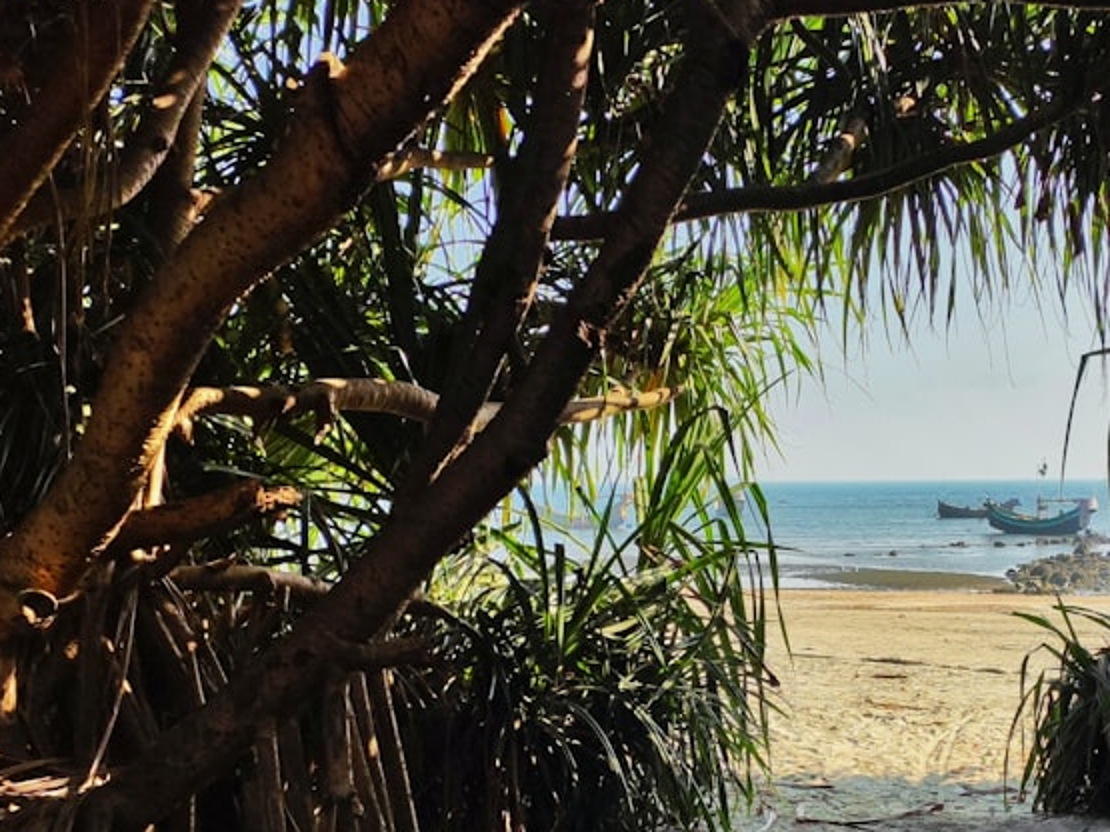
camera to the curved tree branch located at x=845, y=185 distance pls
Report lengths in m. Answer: about 3.625 meters
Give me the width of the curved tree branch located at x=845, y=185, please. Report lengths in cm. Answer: about 4.6 centimeters
